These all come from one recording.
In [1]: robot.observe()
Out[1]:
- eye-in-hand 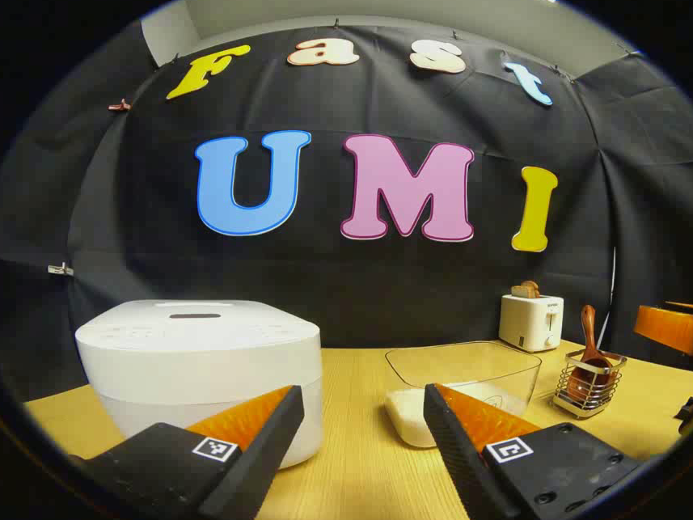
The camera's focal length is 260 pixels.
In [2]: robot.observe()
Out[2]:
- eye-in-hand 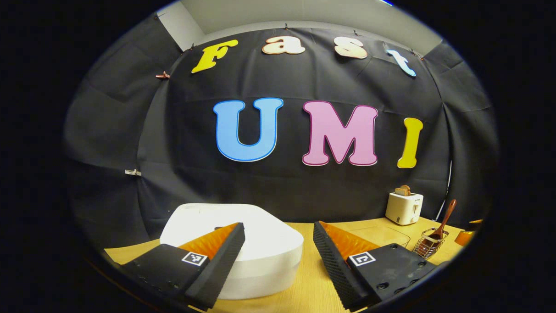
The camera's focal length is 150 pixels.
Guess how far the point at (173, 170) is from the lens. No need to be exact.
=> about 662 mm
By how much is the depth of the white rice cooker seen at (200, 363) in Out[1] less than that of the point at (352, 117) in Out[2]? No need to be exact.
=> 417 mm
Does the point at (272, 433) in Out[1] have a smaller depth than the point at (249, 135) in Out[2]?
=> yes
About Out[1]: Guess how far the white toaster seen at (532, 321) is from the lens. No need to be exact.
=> about 553 mm
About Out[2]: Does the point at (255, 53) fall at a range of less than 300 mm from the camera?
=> no
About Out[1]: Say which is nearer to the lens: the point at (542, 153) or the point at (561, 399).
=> the point at (561, 399)
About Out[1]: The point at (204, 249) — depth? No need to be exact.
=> about 623 mm
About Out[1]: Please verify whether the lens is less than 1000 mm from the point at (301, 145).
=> yes
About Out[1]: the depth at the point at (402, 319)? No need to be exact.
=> about 674 mm
